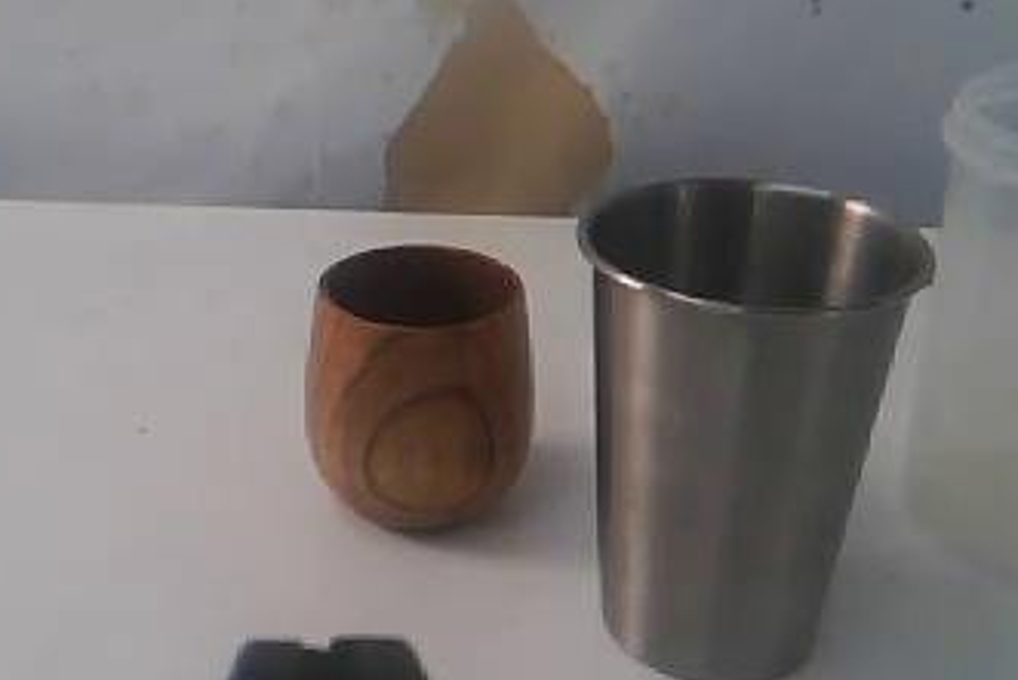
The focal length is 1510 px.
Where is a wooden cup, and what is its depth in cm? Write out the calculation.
Location: (422, 389)
Endpoints: (419, 247), (419, 533)
Size in pixels = 533 − 247 = 286 px
Real size ≈ 9.5 cm
Distance = focal length × real size ÷ size in pixels = 1510 × 9.5 ÷ 286 = 50.2 cm
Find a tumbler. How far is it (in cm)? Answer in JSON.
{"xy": [755, 420], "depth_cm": 37.6}
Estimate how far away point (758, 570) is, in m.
0.403
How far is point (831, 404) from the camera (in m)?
0.377
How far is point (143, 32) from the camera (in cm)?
76.4
